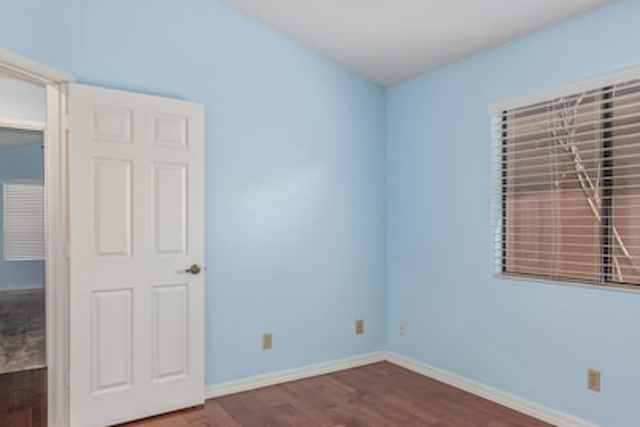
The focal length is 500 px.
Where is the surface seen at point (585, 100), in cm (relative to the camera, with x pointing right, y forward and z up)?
(156, 276, 67)

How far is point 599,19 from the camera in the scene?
2.65 m

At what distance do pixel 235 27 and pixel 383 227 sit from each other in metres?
2.02

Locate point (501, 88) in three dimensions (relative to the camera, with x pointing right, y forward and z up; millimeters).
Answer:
(1245, 3286, 861)

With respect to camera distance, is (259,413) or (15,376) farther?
(15,376)

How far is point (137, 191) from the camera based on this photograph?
10.8 feet

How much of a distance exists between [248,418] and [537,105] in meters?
2.72

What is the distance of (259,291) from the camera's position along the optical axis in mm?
3836

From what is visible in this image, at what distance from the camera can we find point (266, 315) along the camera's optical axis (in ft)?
12.6

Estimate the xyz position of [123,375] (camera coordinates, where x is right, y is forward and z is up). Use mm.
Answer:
(-1191, 3234, -1000)

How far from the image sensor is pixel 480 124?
346 cm

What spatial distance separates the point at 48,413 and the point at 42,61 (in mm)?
2047

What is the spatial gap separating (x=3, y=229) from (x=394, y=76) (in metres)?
6.77

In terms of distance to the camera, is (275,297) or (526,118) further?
(275,297)

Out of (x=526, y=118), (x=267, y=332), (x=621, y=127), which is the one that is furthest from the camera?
(x=267, y=332)

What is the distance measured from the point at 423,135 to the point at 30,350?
4.18 metres

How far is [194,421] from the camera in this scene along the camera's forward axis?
10.5ft

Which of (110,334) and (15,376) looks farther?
(15,376)

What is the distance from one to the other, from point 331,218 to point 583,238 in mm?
2012

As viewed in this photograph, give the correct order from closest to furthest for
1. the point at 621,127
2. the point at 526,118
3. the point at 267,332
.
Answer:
the point at 621,127 → the point at 526,118 → the point at 267,332

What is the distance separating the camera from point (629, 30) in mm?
2502

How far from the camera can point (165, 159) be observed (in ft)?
11.1

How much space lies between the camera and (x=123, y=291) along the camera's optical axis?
3259 millimetres
